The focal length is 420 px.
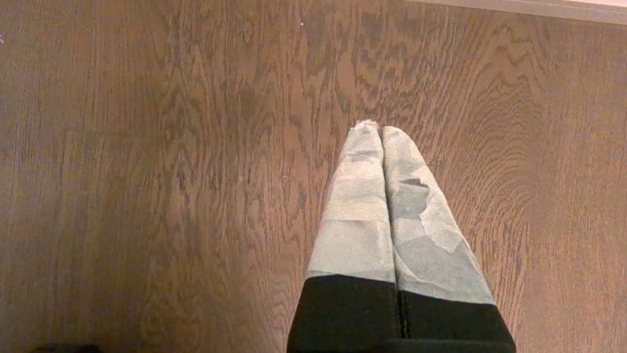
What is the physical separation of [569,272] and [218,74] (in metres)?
0.552

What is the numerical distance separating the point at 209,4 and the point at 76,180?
0.295 meters

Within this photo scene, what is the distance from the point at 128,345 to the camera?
593 millimetres

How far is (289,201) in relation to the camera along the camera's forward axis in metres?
0.569

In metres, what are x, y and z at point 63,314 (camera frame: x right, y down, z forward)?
(-0.337, 0.186, 0.594)

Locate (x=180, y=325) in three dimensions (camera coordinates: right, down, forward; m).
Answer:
(-0.179, 0.202, 0.588)

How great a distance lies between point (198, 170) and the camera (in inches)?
22.55

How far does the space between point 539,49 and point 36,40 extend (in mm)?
673

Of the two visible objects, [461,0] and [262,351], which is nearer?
[461,0]

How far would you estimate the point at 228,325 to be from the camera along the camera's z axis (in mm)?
585

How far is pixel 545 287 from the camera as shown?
56.9 cm

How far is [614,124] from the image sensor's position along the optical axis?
548 millimetres

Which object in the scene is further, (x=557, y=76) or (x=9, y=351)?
(x=9, y=351)

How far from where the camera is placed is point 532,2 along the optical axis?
1.677 ft

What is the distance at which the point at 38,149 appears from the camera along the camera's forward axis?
0.580 meters

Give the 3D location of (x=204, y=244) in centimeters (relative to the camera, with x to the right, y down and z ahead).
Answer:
(-14.6, 9.1, 57.9)

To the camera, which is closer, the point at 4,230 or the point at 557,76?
the point at 557,76

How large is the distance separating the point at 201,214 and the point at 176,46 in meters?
0.226

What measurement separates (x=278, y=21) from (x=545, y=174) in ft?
1.368

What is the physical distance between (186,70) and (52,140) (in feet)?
0.662

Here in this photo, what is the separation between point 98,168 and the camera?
0.579 metres
